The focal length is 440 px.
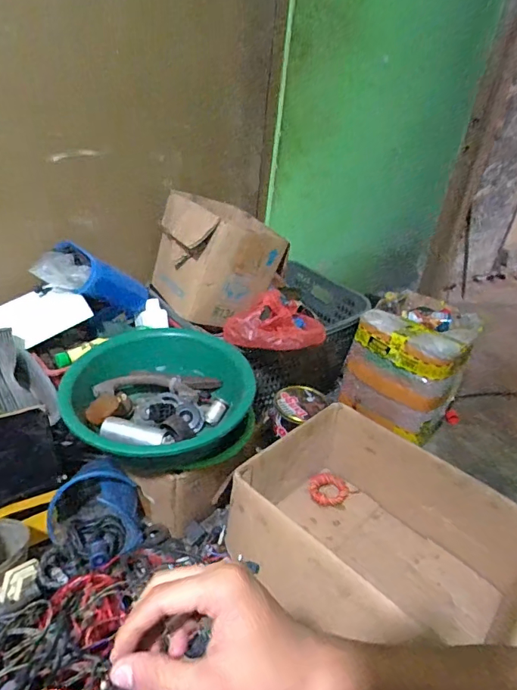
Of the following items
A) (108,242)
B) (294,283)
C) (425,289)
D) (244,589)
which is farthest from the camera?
(425,289)

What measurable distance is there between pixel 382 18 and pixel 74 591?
1508mm

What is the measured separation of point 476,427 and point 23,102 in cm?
147.8

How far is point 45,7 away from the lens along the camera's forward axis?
853 millimetres

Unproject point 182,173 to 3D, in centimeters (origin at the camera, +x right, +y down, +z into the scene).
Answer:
(-20.3, -46.1, 118.8)

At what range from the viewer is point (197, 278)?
1036mm

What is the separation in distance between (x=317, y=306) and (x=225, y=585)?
1.20 metres

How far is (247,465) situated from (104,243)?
67.9cm

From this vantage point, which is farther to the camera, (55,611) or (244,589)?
(55,611)

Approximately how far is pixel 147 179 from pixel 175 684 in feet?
3.64

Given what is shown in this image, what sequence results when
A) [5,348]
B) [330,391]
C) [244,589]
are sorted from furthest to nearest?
[330,391], [5,348], [244,589]

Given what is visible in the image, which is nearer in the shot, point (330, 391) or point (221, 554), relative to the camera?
point (221, 554)

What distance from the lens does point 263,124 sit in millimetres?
1285

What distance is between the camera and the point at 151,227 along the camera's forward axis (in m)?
1.20

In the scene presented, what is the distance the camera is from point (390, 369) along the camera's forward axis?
3.797ft

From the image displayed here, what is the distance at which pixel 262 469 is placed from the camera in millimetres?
909

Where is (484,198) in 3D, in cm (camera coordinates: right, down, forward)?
(129.7, -83.8, 252.2)

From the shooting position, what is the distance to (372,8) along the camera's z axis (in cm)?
119.2

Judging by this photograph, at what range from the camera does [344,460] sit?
3.526 ft

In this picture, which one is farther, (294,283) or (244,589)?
(294,283)

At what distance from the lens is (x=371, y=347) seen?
118.9 centimetres

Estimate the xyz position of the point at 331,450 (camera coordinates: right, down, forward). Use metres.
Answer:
(0.183, 0.262, 1.094)

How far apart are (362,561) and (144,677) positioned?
0.77 m
